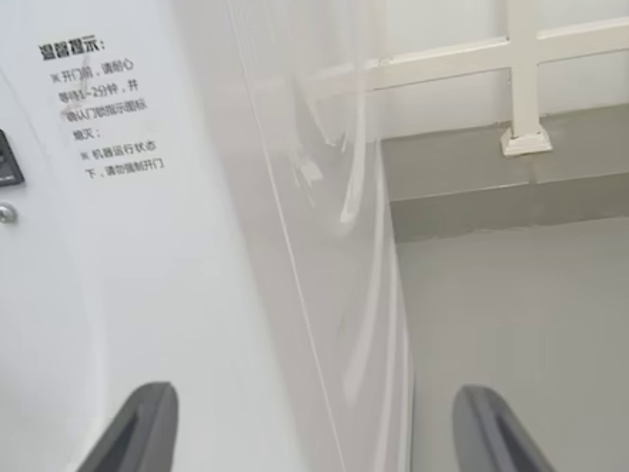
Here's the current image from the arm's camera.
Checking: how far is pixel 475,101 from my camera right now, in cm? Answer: 102.9 cm
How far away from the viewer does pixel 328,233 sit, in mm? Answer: 370 mm
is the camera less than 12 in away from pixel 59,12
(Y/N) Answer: Y
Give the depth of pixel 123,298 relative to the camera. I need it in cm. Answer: 25.7 cm
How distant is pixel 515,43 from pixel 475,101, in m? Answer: 0.120 m
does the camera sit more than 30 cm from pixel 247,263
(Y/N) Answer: N
